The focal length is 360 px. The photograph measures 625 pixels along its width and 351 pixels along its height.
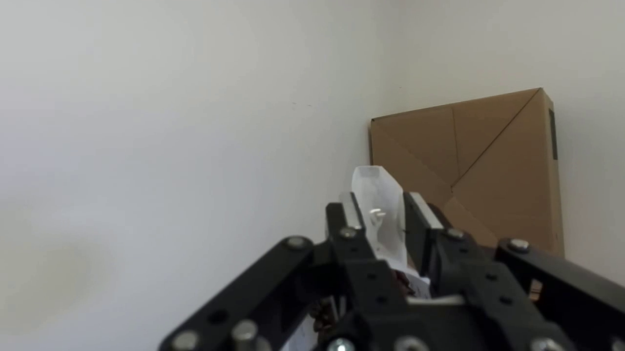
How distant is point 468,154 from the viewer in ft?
3.769

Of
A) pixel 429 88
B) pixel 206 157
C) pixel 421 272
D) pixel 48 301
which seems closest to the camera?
pixel 421 272

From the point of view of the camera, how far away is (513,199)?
1.072 m

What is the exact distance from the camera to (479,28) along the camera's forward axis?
1316 mm

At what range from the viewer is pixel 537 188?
1035 mm

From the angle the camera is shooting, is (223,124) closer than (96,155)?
No

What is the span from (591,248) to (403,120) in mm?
720

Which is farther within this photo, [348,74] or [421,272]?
[348,74]

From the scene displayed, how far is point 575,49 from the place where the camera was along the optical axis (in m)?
1.151

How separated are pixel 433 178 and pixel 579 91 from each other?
0.528m

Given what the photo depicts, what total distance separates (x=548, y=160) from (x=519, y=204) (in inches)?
5.81

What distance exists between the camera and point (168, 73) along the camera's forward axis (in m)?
0.682

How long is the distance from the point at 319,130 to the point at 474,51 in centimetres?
71.4

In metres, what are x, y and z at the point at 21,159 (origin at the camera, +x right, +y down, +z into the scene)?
(-0.400, -0.023, 0.493)

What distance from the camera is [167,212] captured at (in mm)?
665

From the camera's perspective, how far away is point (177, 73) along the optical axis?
2.295 feet

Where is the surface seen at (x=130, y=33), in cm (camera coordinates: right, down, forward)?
(-31.8, -25.0, 62.7)

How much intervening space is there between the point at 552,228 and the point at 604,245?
0.866ft

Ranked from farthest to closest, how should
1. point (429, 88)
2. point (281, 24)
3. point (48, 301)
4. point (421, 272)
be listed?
1. point (429, 88)
2. point (281, 24)
3. point (48, 301)
4. point (421, 272)

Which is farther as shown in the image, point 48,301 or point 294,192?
point 294,192

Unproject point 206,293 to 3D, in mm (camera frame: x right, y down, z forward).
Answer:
(-214, 239, 726)

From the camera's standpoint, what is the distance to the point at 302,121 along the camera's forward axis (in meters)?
1.008

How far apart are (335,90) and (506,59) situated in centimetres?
63.8
